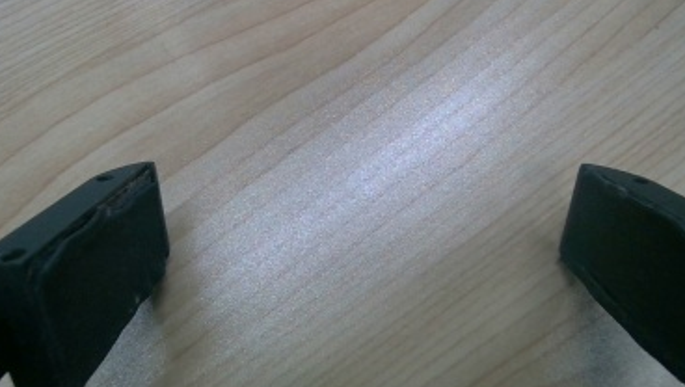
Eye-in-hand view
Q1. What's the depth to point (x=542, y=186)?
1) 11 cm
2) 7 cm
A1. 1)

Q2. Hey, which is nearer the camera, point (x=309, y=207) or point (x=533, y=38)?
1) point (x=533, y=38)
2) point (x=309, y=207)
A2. 2)

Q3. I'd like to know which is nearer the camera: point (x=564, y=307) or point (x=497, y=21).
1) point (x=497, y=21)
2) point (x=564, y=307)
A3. 2)

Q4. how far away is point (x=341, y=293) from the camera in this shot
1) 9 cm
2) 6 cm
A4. 1)

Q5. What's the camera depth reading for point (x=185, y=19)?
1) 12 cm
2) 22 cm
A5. 1)

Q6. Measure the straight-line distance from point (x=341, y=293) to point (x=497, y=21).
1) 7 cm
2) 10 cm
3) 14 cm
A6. 2)

